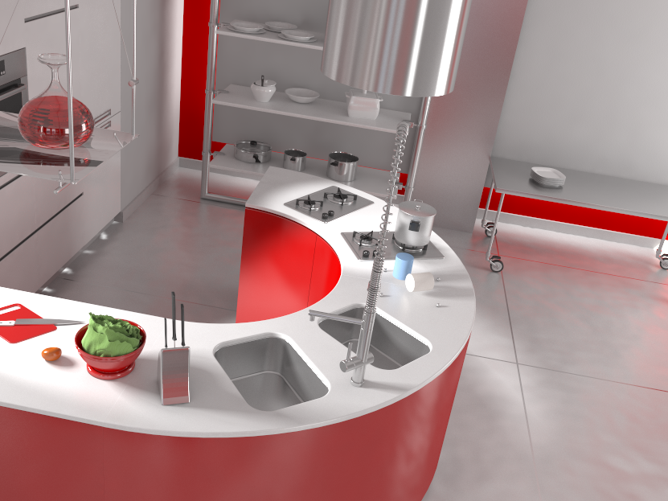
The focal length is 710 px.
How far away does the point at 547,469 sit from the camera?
140 inches

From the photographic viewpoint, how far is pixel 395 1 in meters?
2.95

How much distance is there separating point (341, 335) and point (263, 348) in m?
0.41

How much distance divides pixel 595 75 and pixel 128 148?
3.54 metres

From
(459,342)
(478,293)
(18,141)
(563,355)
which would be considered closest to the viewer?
(18,141)

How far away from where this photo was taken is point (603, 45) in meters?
5.29

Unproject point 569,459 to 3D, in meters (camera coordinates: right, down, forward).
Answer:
(1.19, 1.06, 3.64)

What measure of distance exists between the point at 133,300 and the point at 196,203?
1.56 metres

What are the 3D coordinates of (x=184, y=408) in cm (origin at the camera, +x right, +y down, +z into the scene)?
(-48, 50, 229)

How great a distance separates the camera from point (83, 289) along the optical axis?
4444 mm

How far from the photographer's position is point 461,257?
5560 mm

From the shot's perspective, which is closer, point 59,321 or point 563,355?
point 59,321

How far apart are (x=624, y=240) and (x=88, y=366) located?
511 cm

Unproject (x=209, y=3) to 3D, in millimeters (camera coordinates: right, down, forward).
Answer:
(-1027, -2034, 5824)

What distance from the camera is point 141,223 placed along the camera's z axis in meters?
5.36

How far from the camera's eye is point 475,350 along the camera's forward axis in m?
4.42

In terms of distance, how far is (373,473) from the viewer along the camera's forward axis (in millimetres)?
2604

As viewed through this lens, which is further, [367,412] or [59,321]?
[59,321]

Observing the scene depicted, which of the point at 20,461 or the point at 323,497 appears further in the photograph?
the point at 323,497

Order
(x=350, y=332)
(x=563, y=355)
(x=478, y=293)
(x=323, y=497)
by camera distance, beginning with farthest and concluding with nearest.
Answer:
(x=478, y=293), (x=563, y=355), (x=350, y=332), (x=323, y=497)

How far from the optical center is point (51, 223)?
4213 millimetres

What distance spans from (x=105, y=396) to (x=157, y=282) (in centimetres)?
240

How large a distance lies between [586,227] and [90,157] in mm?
5051
